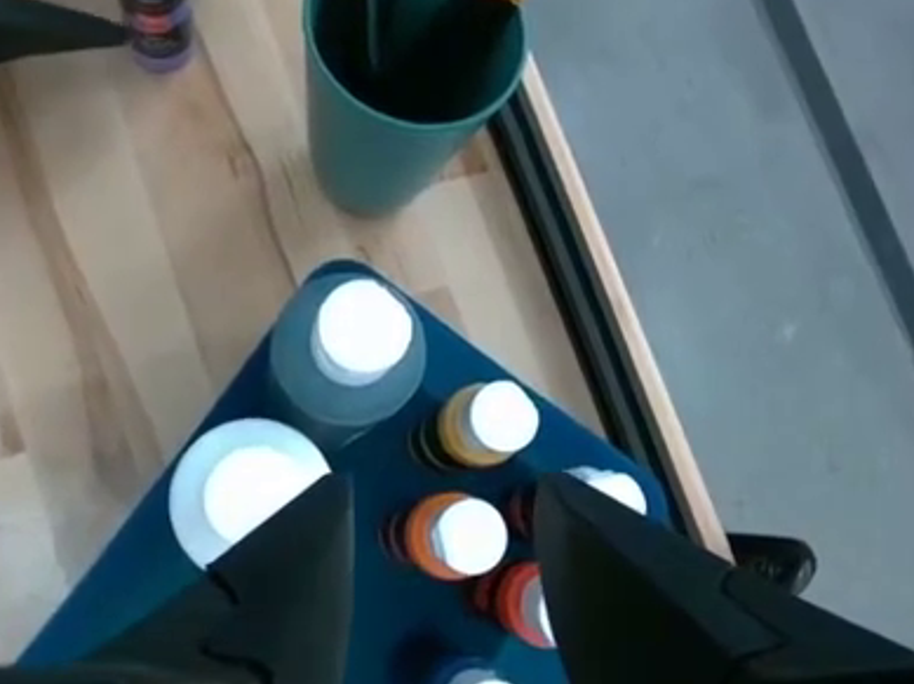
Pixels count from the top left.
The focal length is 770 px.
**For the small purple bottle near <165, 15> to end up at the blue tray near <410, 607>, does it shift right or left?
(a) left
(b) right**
b

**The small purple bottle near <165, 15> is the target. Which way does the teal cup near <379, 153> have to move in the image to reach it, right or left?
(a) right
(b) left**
b

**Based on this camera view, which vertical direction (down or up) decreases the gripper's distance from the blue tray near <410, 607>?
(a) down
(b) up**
a

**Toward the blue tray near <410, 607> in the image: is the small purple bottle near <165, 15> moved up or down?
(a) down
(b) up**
a

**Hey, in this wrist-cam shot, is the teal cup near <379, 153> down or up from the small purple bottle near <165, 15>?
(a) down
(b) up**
a

